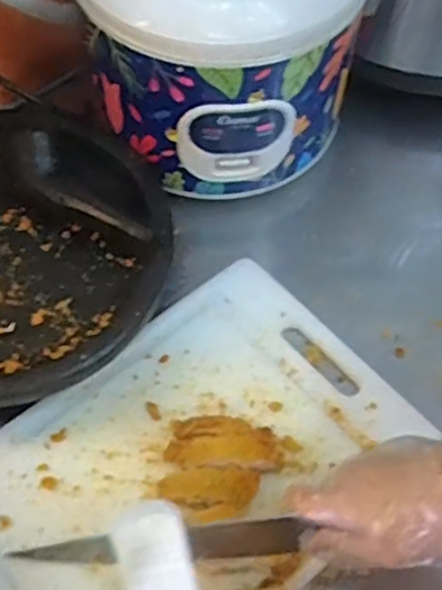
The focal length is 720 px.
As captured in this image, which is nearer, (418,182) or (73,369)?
(73,369)

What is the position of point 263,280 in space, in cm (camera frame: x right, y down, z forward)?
(3.9, -1.3, 65.6)

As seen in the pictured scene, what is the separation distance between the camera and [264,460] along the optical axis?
1.781 feet

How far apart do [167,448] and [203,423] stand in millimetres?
34

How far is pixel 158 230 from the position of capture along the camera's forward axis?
2.018 feet

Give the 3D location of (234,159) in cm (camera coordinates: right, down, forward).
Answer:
(1.2, -12.2, 64.4)

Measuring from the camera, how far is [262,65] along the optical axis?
21.99 inches

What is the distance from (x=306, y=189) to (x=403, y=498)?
379mm

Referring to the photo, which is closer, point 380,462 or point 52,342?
point 380,462

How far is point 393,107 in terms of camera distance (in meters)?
0.772

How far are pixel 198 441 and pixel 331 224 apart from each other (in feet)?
0.899

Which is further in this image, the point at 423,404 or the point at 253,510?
the point at 423,404

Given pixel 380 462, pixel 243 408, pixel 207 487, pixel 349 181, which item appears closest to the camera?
pixel 380 462

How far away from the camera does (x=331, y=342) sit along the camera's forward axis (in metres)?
0.629

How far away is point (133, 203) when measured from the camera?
24.57 inches

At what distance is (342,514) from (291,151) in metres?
0.351

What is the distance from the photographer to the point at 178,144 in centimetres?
63.2

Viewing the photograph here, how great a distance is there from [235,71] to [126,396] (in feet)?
0.897

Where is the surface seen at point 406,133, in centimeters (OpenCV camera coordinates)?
(20.0, -17.4, 78.0)

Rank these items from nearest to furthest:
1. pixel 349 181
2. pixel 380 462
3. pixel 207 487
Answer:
pixel 380 462, pixel 207 487, pixel 349 181

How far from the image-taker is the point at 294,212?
0.719 meters

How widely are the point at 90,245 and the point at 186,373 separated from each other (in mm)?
144

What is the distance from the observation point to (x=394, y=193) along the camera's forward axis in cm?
75.4
